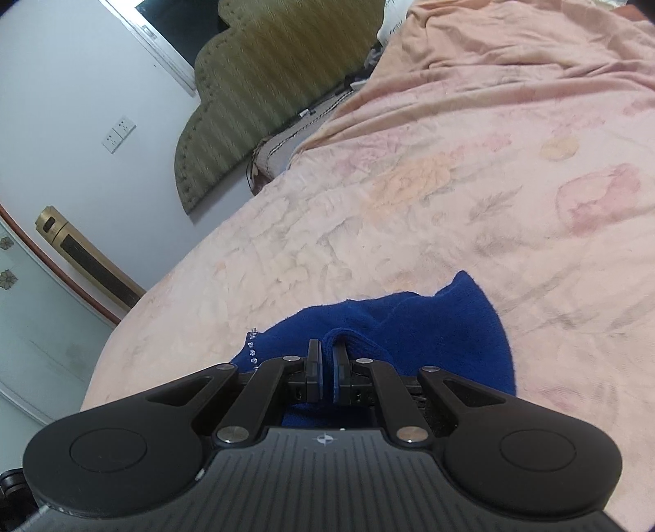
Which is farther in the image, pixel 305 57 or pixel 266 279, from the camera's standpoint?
pixel 305 57

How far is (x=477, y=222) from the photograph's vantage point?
0.191 m

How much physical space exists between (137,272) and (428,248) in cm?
150.5

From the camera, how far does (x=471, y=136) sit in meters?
0.254

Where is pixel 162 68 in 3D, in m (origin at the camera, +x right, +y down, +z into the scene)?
(-0.737, -0.930, 0.988)

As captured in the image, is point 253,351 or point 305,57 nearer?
point 253,351

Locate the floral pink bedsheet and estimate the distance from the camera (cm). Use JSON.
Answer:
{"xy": [450, 184], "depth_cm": 23.2}

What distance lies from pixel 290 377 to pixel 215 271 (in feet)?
1.255

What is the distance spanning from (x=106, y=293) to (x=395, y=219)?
1.319m

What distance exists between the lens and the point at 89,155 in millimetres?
1015

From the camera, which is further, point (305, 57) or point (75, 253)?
point (305, 57)

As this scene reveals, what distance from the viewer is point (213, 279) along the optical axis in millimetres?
429

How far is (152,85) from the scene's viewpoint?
3.293 ft

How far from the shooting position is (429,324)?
5.91 inches

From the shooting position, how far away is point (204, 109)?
1.102m

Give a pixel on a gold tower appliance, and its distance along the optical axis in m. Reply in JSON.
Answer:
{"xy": [82, 258], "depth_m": 0.973}

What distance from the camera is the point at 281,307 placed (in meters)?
0.276

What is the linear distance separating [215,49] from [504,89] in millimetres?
1267

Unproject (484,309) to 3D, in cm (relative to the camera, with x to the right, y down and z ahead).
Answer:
(7.9, 1.8, 13.7)
